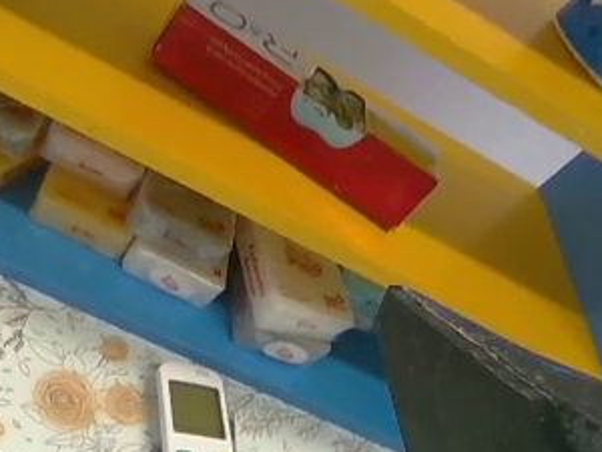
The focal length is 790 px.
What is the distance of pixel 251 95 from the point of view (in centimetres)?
46.5

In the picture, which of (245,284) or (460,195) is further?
(460,195)

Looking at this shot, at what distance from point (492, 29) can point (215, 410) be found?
271 millimetres

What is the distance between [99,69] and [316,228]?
0.499ft

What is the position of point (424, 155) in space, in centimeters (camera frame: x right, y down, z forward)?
(7.2, -4.2, 49.3)

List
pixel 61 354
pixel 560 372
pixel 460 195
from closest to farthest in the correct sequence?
1. pixel 560 372
2. pixel 61 354
3. pixel 460 195

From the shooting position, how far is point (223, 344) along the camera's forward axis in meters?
0.543

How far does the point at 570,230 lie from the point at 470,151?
9.4cm

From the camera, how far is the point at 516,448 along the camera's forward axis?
101mm

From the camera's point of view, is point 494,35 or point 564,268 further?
point 564,268

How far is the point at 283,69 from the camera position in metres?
0.459

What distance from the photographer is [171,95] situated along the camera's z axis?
0.456 metres

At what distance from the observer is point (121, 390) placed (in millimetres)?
481

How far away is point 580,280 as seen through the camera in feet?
1.981

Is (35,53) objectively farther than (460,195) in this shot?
No

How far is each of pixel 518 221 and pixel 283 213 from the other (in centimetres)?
24.3

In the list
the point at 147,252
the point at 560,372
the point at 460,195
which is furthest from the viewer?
the point at 460,195

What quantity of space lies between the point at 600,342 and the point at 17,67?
0.415 metres

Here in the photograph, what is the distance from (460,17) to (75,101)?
0.654 feet

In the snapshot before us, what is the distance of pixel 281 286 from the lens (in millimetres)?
529

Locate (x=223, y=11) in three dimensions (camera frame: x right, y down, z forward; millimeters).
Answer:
(-46, -127, 462)

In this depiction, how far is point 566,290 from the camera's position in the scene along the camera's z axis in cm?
59.4

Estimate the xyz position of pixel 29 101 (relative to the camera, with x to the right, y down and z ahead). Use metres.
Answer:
(-0.142, -0.065, 0.395)
